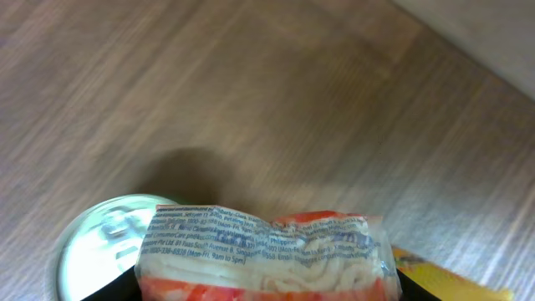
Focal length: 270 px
> Check the distance from my fingertips to the packet located at x=220, y=255.
[A] 1.7 centimetres
[B] 3.5 centimetres
B
